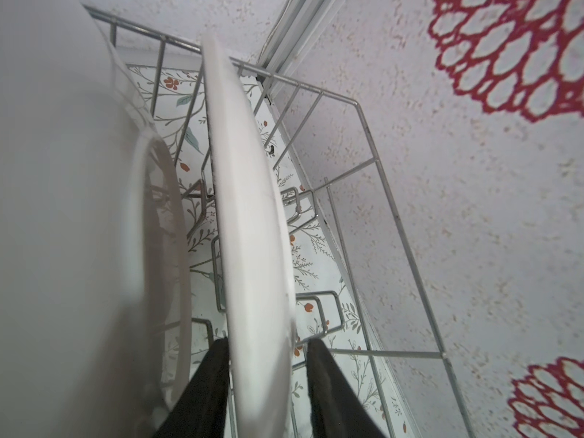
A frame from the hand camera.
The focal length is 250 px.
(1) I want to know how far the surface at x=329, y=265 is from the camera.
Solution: 0.315 metres, roughly.
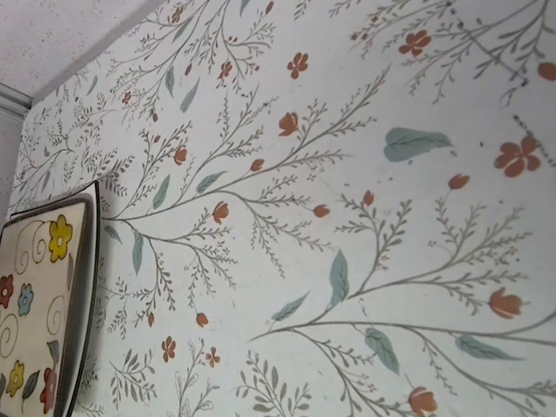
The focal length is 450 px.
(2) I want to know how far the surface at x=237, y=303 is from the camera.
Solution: 0.305 metres, roughly.
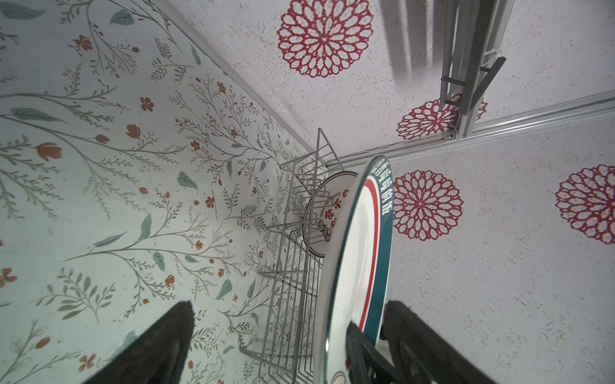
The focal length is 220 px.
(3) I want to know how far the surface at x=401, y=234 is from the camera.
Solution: 0.682 metres, roughly.
